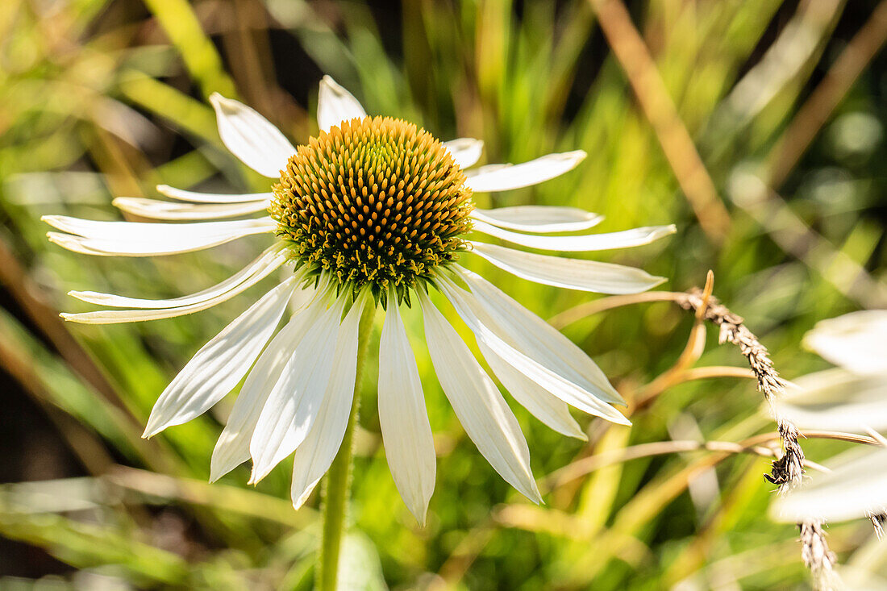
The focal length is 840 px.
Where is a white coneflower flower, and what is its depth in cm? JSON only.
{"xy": [351, 263], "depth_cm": 13.4}
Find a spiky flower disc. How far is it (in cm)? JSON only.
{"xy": [372, 204], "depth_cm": 13.9}
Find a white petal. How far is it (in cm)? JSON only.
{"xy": [148, 228], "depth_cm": 13.5}
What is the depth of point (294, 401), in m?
0.113
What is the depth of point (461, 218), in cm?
14.5
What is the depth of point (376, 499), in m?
0.192
